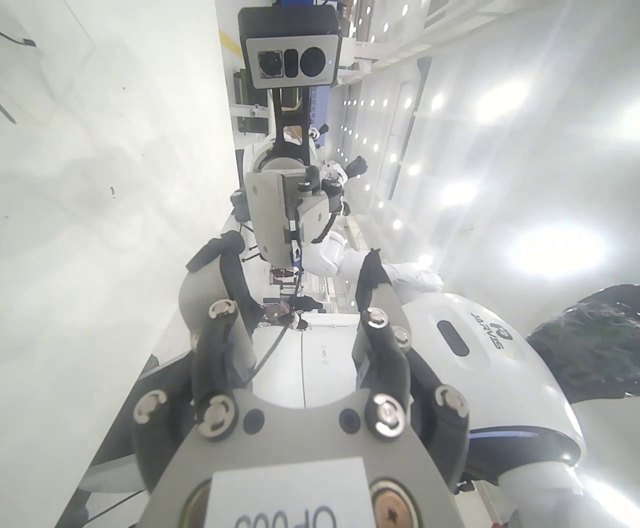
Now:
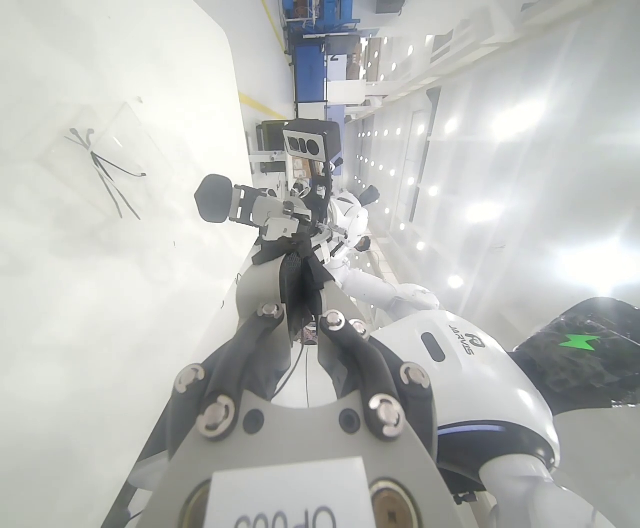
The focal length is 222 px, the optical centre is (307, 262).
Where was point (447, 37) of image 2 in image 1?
[444, 1]
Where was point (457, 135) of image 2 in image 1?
[442, 113]
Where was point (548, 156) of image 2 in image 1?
[525, 142]
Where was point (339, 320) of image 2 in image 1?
moved
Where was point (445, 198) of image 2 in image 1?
[424, 178]
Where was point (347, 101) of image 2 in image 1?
hidden
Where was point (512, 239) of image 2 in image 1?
[481, 222]
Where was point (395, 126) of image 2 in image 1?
[382, 96]
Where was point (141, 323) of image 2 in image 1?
[51, 320]
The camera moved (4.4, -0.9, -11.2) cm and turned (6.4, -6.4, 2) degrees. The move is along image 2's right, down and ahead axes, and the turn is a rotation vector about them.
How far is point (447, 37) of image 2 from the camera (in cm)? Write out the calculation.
Same point in image 1: (444, 1)
Lens distortion: small
With the camera's turn undone = (444, 1) rotated by (-6.4, 6.4, -2) degrees = (453, 34)
Parallax in x = 453 - 447 = 6 px, too small to triangulate
Depth ≈ 432.0 cm
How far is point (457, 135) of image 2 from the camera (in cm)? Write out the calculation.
Same point in image 1: (442, 113)
Lens distortion: small
With the camera's turn undone = (442, 113) rotated by (-6.4, 6.4, -2) degrees = (462, 132)
Parallax in x = 462 - 457 = 5 px, too small to triangulate
Depth ≈ 462.8 cm
